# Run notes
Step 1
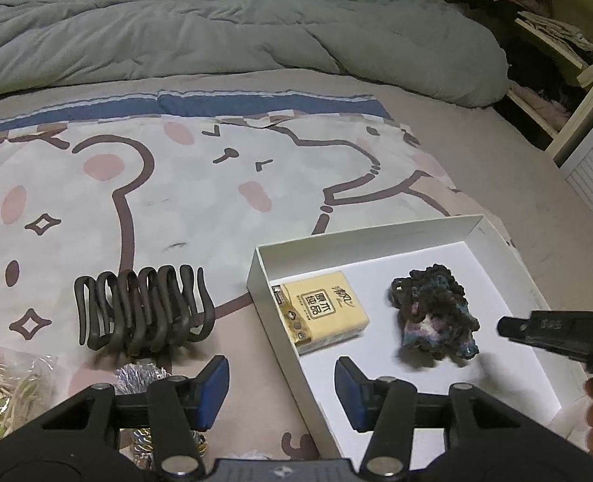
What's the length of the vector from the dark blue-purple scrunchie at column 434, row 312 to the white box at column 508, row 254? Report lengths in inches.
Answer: 7.3
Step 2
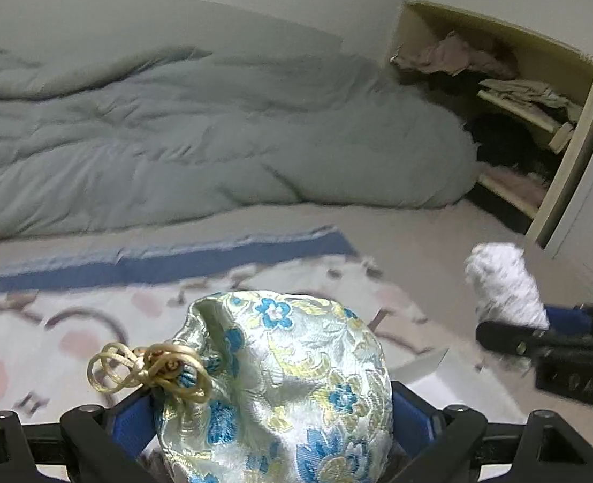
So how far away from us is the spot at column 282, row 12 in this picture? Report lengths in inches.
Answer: 45.4
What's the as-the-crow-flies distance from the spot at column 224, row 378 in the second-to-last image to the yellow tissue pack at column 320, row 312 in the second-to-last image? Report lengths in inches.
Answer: 6.0
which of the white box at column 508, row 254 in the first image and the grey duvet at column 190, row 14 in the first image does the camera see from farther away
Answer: grey duvet
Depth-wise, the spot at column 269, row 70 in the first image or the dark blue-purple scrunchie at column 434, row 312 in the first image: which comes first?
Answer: dark blue-purple scrunchie at column 434, row 312 in the first image
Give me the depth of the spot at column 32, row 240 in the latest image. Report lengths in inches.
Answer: 21.2
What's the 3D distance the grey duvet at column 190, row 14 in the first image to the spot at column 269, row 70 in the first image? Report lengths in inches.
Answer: 7.6
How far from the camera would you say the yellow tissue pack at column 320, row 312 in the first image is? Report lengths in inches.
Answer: 10.4
